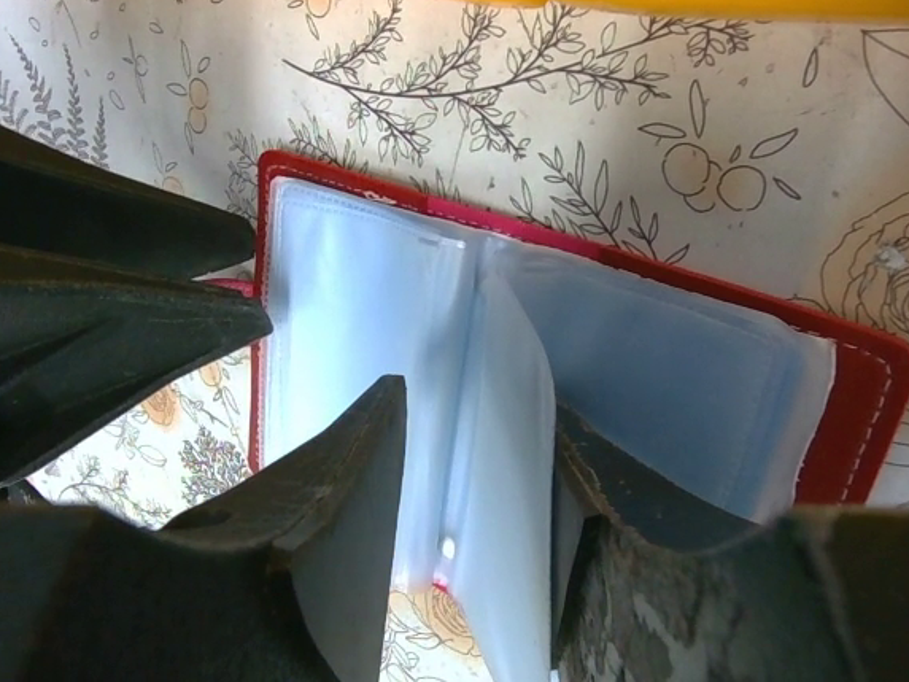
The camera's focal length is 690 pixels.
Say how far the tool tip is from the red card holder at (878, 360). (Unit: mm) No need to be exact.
79mm
